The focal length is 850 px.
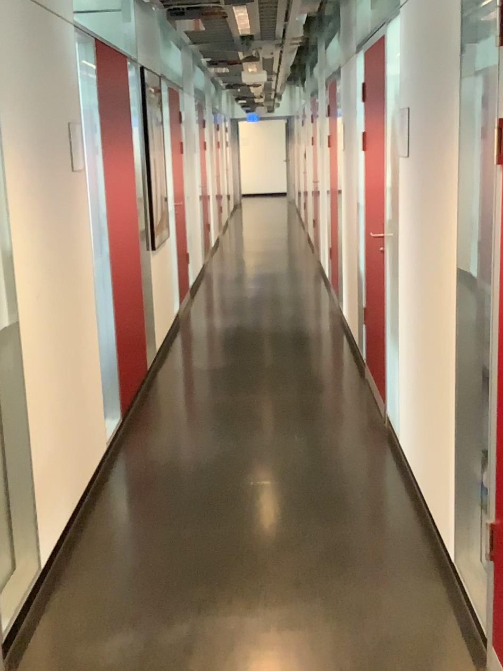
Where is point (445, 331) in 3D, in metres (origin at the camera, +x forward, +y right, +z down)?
(3.22, 0.73, -0.01)

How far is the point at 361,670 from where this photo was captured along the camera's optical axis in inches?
104

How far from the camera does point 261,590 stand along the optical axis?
10.2ft

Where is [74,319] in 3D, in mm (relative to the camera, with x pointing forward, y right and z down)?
(3807, -794, -70)

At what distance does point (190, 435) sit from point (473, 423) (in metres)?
2.45

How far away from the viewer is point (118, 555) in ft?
11.1

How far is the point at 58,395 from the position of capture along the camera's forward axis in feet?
11.6

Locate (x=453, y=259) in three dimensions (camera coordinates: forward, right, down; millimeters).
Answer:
(2934, 690, -259)

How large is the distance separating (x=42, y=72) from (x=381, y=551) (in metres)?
2.33

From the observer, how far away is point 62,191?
3.68 meters

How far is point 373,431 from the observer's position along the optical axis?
471 cm

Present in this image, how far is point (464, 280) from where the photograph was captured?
112 inches

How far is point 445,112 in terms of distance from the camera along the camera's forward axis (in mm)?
3059

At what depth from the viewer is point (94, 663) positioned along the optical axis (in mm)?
2700

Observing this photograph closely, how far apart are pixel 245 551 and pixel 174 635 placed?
0.64 m
